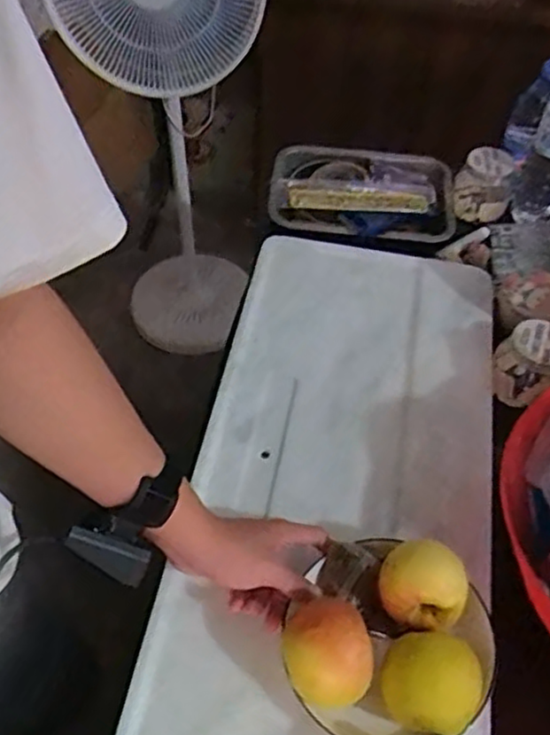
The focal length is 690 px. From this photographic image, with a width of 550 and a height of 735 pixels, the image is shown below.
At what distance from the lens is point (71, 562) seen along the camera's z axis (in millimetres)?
812

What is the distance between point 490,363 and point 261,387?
0.271 m

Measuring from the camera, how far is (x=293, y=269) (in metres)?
0.865

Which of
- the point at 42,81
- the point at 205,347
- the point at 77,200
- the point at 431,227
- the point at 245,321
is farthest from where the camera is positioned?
the point at 205,347

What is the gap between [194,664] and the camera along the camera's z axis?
584 millimetres

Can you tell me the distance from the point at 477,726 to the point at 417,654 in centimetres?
10.6

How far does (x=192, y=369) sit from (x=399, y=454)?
1.016 meters

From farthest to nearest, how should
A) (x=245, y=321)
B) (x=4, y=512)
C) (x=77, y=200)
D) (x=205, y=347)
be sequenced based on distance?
1. (x=205, y=347)
2. (x=245, y=321)
3. (x=4, y=512)
4. (x=77, y=200)

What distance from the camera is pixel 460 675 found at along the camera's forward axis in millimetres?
503

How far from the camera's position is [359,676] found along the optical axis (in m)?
0.515

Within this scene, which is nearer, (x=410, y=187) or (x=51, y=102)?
(x=51, y=102)

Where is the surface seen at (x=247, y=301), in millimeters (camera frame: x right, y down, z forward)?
(-32, -78, 824)

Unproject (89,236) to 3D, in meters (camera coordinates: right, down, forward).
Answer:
(-0.095, -0.067, 0.355)

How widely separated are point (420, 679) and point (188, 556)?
0.200 meters

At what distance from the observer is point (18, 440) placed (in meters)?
0.458

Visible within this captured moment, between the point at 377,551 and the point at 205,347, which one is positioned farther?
the point at 205,347

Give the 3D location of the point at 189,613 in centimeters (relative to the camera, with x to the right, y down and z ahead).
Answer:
(-7.6, 21.9, 61.0)

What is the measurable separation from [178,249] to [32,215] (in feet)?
4.868

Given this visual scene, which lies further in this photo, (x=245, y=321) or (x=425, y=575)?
(x=245, y=321)

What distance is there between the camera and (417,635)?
538 mm

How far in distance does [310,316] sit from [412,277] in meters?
0.148

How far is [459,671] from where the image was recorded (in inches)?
19.89

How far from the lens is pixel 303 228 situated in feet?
3.024
